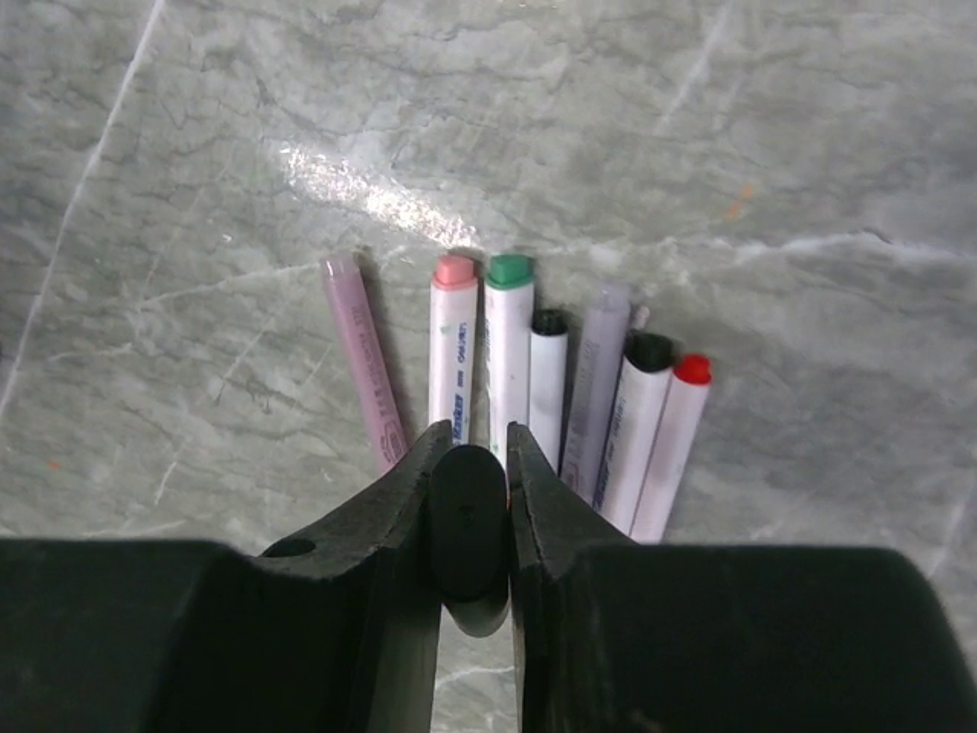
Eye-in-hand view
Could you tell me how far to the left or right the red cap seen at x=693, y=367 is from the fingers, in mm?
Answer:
right 56
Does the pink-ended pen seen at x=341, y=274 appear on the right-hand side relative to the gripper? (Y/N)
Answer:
N.
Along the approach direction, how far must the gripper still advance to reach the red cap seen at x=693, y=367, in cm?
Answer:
1.8
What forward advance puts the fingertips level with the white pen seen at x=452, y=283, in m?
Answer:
0.039
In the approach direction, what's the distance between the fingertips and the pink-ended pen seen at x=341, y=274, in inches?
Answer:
1.9
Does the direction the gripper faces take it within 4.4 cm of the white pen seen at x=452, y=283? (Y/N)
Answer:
Y.
